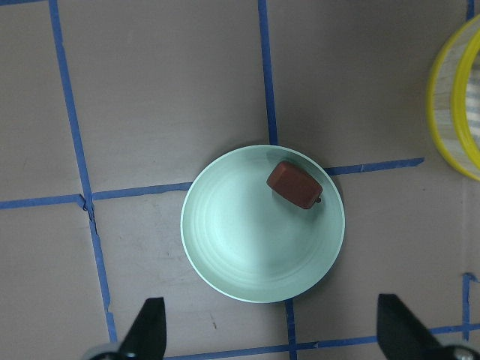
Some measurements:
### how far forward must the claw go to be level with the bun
About 237 mm.

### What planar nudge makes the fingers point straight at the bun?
The move is 45 mm to the right and 26 mm up.

